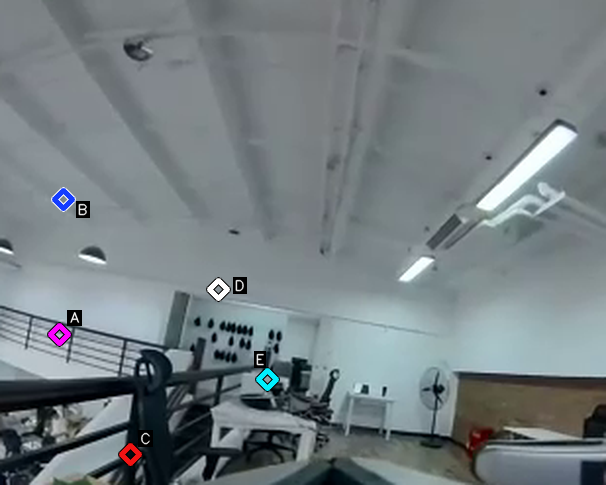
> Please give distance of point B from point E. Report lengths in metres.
About 5.97m
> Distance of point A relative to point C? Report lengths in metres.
About 6.37m
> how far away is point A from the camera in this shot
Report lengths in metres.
About 5.44m
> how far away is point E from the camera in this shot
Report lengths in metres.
About 2.54m
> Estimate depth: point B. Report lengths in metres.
About 5.50m
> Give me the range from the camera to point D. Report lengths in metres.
About 5.85m
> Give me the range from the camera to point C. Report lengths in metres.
About 1.09m
